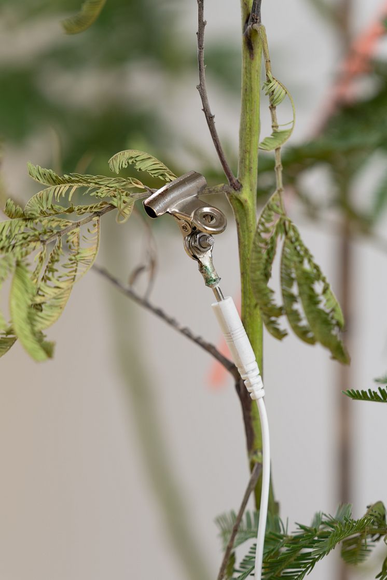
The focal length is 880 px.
Depth-wise, of the thin brown branch seen at (169,320) and the green compound leaf seen at (265,264), the nearer is the green compound leaf.
A grasp on the thin brown branch seen at (169,320) requires a jaw opening of about 0.1 inches.
The actual length of the thin brown branch seen at (169,320) is close to 2.4 inches.
A gripper closing on the metal clip needs an opening of about 0.7 inches.
The metal clip lies at roughly 9.4 inches from the camera.
